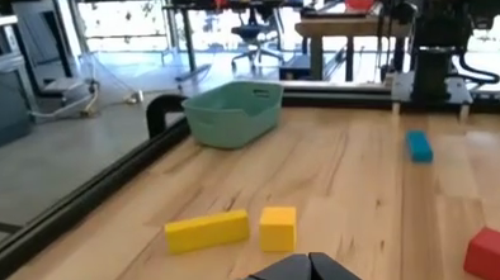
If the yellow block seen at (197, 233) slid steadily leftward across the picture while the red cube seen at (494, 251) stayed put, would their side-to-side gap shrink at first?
No.
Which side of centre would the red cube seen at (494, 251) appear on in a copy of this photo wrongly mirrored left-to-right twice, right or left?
Right.
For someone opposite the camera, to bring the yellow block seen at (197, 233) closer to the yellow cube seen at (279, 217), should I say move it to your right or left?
Left.
